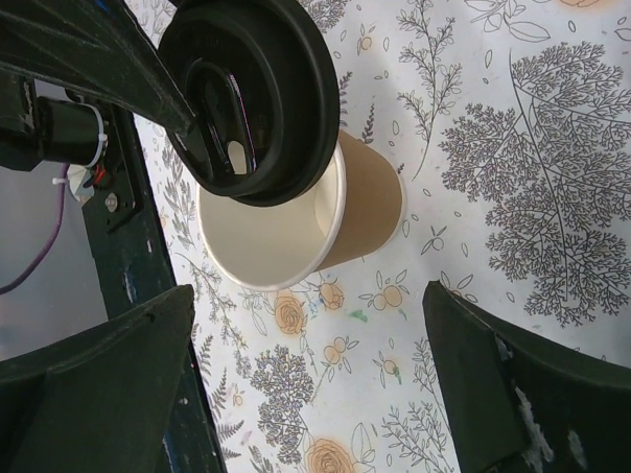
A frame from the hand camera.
[request] The point at <132, 27> is how far from the camera? No need to be exact.
[reply] 12 centimetres
[request] Can you see whether the point at <482, 407> or the point at <113, 17> is farther from the camera?
[reply] the point at <113, 17>
[request] Report the point-to-point distance between the point at <487, 188> and the point at <203, 37>. No need to be exact.
[reply] 15 centimetres
[request] Give me the depth of the point at <487, 457>. No need to be exact.
[reply] 10 centimetres
[request] For this image, determine the depth of the point at <203, 361>. No need to be exact.
[reply] 35 centimetres
[request] What's the camera's distance to the point at <203, 37>? No need to be exact.
[reply] 15 centimetres
[request] camera to the point at <487, 188> distance pls
No need to be exact.
[reply] 21 centimetres
